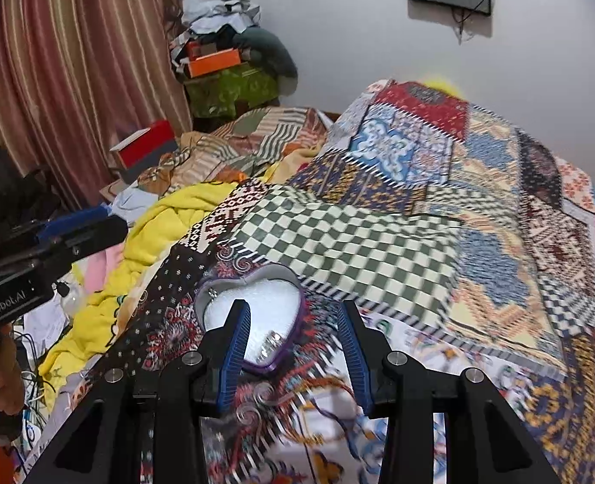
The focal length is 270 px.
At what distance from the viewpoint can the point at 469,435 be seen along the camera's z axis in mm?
45

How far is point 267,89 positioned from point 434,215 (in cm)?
149.7

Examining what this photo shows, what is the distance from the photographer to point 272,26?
4.054 ft

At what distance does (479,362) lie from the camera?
0.557 feet

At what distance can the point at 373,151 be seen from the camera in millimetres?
469

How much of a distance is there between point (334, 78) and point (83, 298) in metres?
1.566

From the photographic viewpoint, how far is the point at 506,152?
446 mm

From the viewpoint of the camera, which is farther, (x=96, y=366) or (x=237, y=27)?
(x=237, y=27)

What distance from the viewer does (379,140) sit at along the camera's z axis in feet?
1.584

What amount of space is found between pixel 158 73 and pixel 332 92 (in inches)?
43.51

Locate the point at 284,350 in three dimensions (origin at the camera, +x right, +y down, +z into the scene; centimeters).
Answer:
(-1.0, 8.6, 20.0)

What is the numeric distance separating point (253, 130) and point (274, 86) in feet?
2.595

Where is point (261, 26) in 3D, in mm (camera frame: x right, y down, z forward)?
(-217, -1357, 1265)

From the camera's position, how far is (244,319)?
0.108 metres

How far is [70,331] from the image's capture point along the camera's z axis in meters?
0.361

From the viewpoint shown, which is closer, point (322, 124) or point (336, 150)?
point (336, 150)

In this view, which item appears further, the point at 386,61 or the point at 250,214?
the point at 386,61
